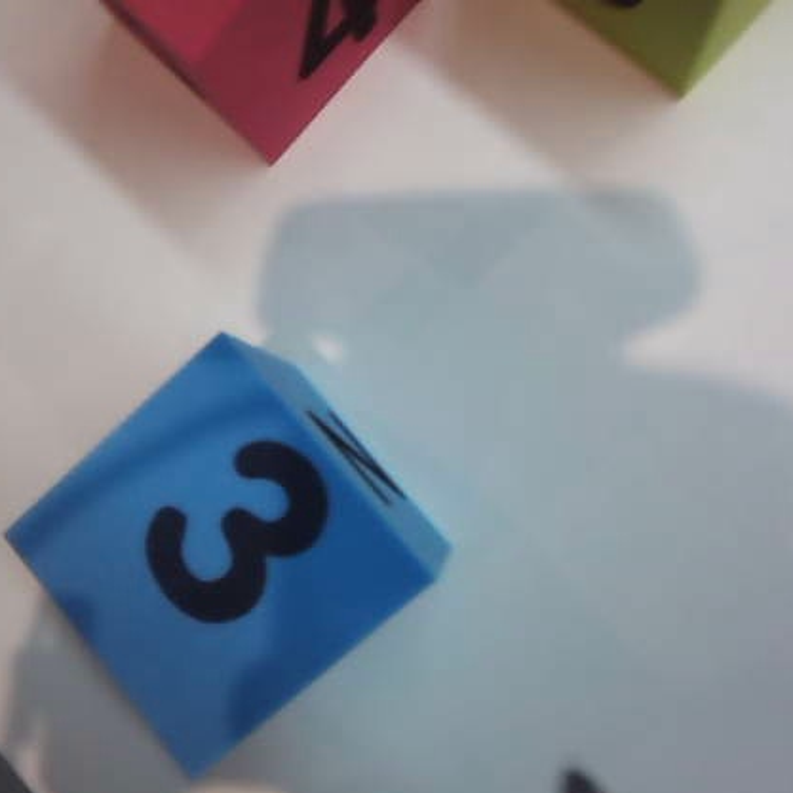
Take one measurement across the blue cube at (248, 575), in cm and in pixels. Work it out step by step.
Actual size ≈ 5.0 cm
Opposite edges: (122, 423), (326, 669)
Apparent size = √((326 - 122)² + (669 - 423)²) = 320 px
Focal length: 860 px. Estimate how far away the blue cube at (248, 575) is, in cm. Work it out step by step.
Distance = focal length · actual size / apparent size = 860 · 5.0 / 320 = 13.4 cm
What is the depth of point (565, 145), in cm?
17.1
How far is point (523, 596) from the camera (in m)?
0.17
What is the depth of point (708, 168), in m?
0.17
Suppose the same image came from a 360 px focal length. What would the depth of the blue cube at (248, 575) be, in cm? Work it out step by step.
Distance = focal length · actual size / apparent size = 360 · 5.0 / 320 = 5.6 cm
